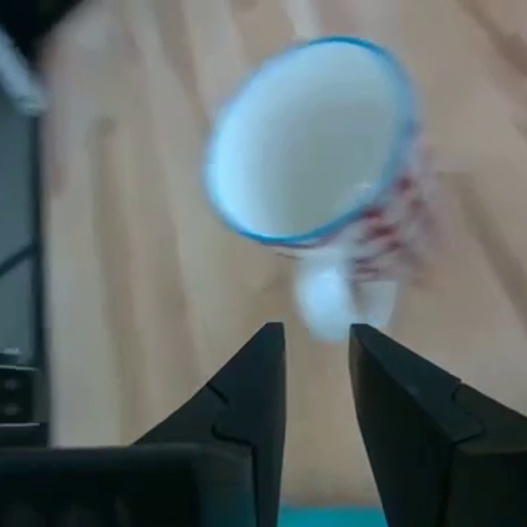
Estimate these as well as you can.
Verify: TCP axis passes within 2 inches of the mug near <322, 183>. yes
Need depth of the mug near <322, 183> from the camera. 7.2 inches
